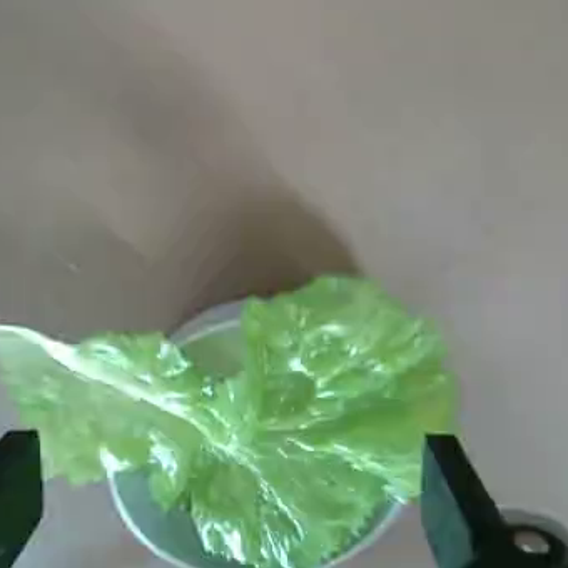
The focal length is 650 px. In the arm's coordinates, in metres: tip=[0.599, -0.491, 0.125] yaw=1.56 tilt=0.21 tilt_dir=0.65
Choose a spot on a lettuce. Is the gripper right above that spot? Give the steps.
Lettuce: at (251, 408)
Spot straight below the gripper: (217, 267)
Gap right in the image ≈ 0.007 m
Gap up in the image ≈ -0.024 m
Image right, in the arm's axes = (cos(yaw), sin(yaw)) = (cos(1.56), sin(1.56)) = (0.011, 1.000)
Image up, in the arm's axes = (-sin(yaw), cos(yaw)) = (-1.000, 0.011)
Move = gap right × image right + gap up × image up = 0.007 × (0.011, 1.000) + (-0.024) × (-1.000, 0.011) = (0.024, 0.007) m
Goal = tip + move = (0.599, -0.491) + (0.024, 0.007) = (0.623, -0.484) m
Distance to move = √(0.024² + 0.007²) = 0.025 m
Lined up (within 0.02 m)? 0.025 ≥ 0.02, so no
